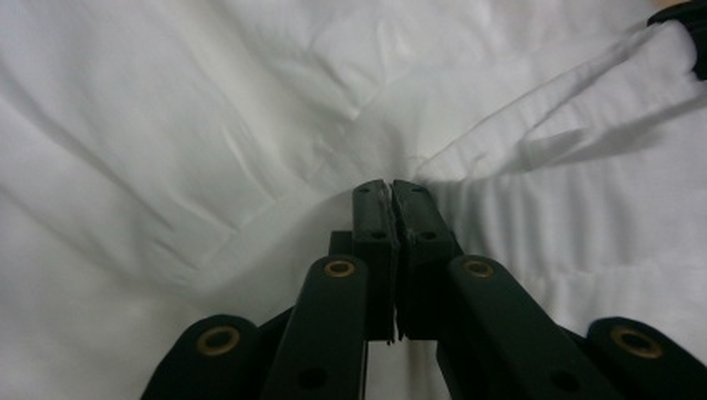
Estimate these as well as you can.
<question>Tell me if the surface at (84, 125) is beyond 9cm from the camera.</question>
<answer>yes</answer>
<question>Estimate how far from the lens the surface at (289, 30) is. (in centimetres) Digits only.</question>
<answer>17.0</answer>
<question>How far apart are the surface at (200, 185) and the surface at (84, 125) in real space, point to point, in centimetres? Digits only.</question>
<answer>5.2</answer>
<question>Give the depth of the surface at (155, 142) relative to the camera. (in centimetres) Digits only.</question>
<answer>14.4</answer>
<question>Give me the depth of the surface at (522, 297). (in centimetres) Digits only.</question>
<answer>6.5</answer>
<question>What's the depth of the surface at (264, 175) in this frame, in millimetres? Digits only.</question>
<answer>146</answer>
